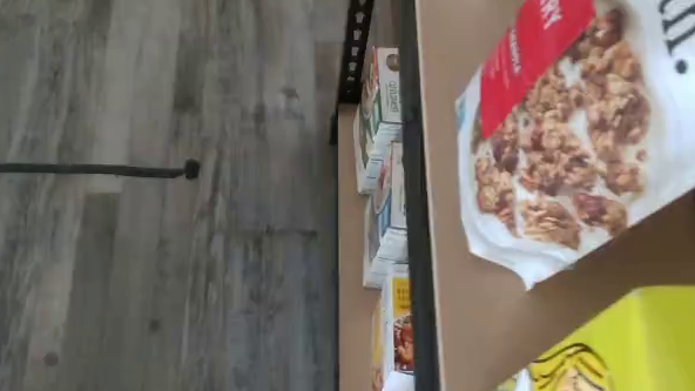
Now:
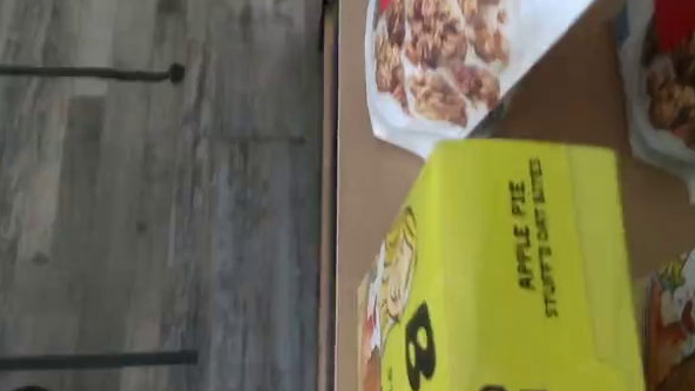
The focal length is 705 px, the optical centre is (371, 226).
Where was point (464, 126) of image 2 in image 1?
[575, 248]
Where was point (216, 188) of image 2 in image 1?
[231, 283]
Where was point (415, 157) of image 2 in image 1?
[512, 274]
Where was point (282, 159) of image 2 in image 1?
[296, 253]
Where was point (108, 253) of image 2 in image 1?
[121, 351]
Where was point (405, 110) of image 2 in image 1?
[512, 232]
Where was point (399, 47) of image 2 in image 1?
[510, 173]
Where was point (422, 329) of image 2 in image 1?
out of view
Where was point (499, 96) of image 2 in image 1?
[626, 224]
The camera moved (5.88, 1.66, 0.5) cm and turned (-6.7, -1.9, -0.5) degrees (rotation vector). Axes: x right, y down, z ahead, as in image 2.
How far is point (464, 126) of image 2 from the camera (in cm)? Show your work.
Match in image 1: (575, 248)
Lens distortion: small
Without the rotation = (575, 248) rotated by (6.7, 1.9, 0.5) degrees = (601, 167)
Parallax in x = 601 − 464 = 137 px
Pixels from centre = 601 − 371 = 230 px
Depth = (focal length × move right − pixels from centre × move ahead) ÷ parallax = (705 × 5.88 − 230 × 0.5) ÷ 137 = (4145.4 − 115) ÷ 137 = 4030.4 ÷ 137 = 29.4 cm
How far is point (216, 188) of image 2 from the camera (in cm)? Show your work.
Match in image 1: (231, 283)
Lens distortion: small
Without the rotation = (231, 283) rotated by (6.7, 1.9, 0.5) degrees = (255, 199)
Parallax in x = 255 − 216 = 39 px
Pixels from centre = 255 − 371 = -116 px
Depth = (focal length × move right − pixels from centre × move ahead) ÷ parallax = (705 × 5.88 − (-116) × 0.5) ÷ 39 = (4145.4 − (-58)) ÷ 39 = 4203.4 ÷ 39 = 107.8 cm
